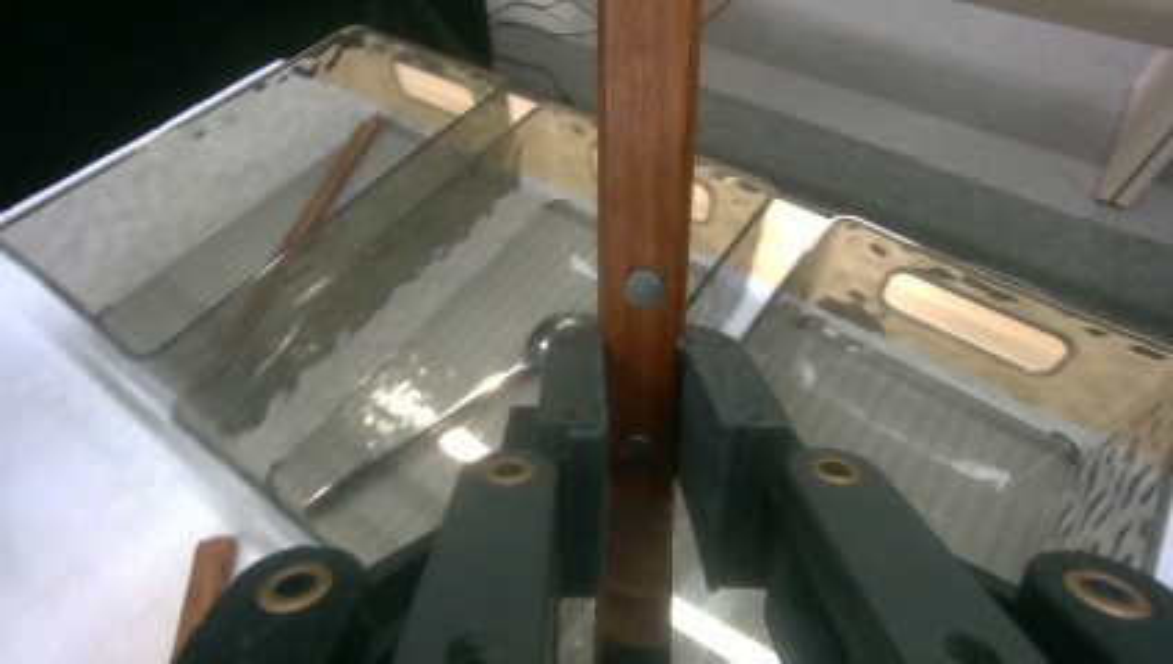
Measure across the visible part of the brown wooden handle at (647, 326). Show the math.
Actual span ≈ 1.1 cm
Endpoints: (601, 326), (681, 326)
Span in the image = 681 − 601 = 80 px
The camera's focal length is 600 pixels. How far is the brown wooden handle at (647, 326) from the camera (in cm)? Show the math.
Depth = focal length × actual span / span in the image = 600 × 1.1 / 80 = 8.2 cm
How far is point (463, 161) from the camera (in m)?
0.38
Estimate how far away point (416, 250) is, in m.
0.35
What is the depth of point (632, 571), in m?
0.09
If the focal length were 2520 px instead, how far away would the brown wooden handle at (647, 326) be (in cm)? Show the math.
Depth = focal length × actual span / span in the image = 2520 × 1.1 / 80 = 34.6 cm
